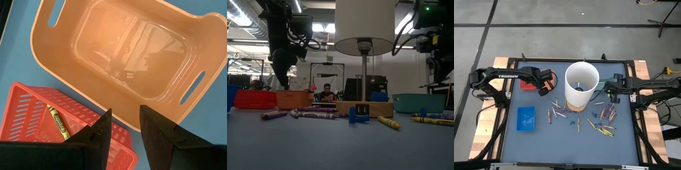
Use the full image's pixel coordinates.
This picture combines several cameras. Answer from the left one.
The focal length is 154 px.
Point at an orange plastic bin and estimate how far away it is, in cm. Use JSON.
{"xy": [130, 61], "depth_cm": 18.0}
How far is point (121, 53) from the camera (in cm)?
18.2
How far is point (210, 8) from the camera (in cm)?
15.2
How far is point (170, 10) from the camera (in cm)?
12.9
